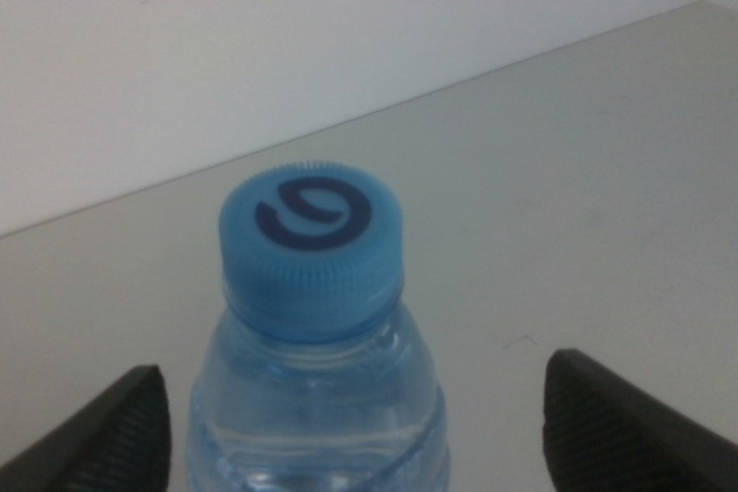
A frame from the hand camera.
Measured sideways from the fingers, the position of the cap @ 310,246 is 1.9 cm to the left.
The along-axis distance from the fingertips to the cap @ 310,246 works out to 22.7 cm.
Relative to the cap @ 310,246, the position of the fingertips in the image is lower.
